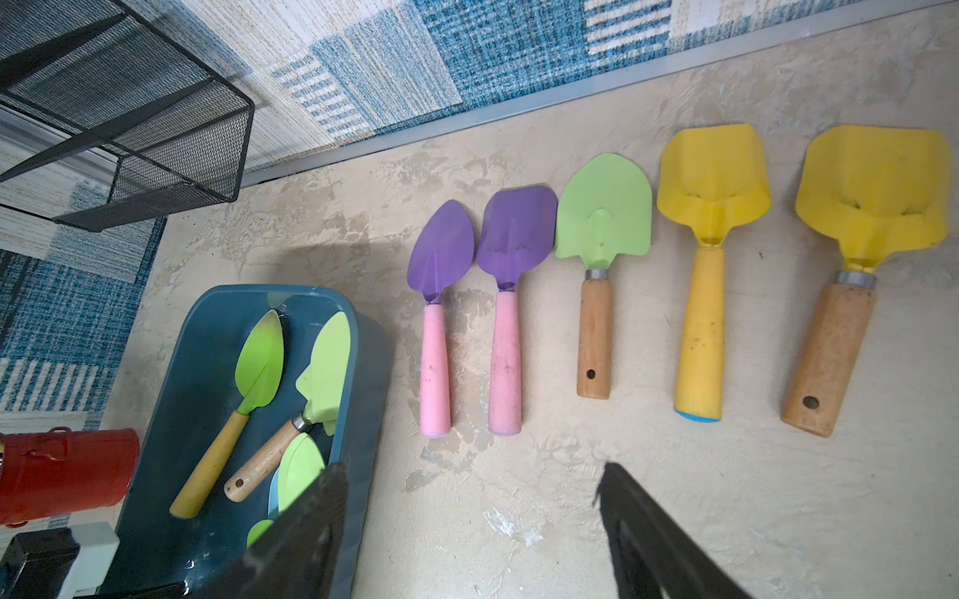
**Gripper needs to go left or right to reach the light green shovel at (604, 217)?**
right

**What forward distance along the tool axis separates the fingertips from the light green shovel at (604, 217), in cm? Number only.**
20.1

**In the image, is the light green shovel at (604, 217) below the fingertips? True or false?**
false

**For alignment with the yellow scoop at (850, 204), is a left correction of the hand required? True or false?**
false

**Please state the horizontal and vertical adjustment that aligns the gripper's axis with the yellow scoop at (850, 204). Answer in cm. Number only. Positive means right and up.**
21.9, 4.5

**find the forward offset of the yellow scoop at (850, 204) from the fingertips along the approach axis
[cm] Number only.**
13.7

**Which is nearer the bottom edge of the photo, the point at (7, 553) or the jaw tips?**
the point at (7, 553)

